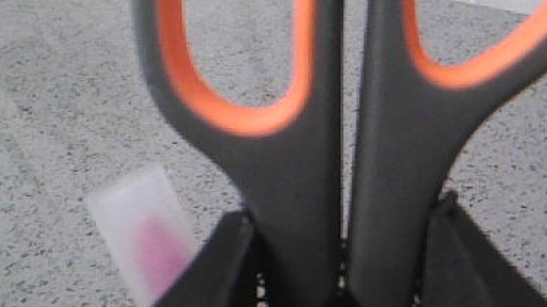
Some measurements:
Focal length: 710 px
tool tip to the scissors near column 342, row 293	0.012 metres.
